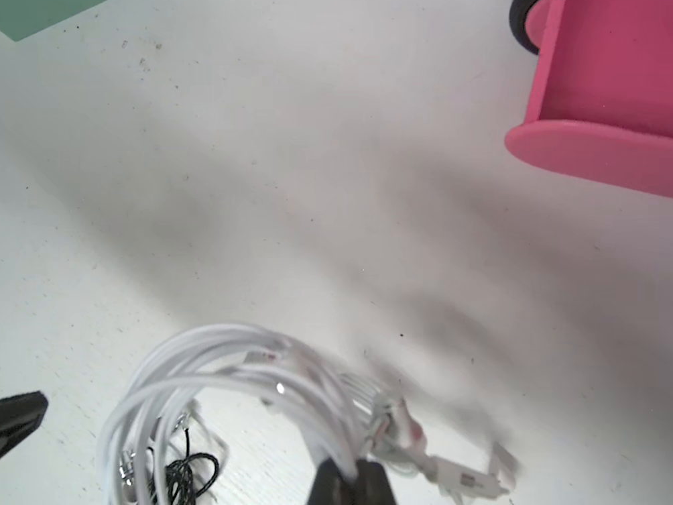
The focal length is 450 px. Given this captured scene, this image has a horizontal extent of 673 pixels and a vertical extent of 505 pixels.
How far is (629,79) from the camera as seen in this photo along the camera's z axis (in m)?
0.18

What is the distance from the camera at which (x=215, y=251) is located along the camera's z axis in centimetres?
27.2

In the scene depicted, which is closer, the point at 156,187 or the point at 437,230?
the point at 437,230

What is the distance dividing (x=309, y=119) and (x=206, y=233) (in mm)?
91

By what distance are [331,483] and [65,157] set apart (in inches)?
11.90

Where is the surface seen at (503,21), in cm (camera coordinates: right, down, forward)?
(10.2, -13.2, 26.9)

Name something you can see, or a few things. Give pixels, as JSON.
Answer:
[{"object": "white coil", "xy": [224, 340]}]

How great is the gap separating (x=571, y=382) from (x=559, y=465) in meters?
0.04

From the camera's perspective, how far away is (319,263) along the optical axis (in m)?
0.26

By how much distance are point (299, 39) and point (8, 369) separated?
26.5 centimetres

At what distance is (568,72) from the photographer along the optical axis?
180 millimetres

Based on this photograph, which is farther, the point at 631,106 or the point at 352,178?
the point at 352,178

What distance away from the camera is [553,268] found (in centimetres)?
23.7

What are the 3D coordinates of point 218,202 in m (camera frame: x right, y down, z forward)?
(-0.072, -0.030, 0.279)

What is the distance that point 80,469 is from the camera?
26.1cm

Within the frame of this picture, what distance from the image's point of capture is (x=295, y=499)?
0.24 metres

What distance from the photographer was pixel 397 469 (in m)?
0.23

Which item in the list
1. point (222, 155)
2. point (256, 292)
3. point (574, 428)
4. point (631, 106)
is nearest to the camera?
point (631, 106)
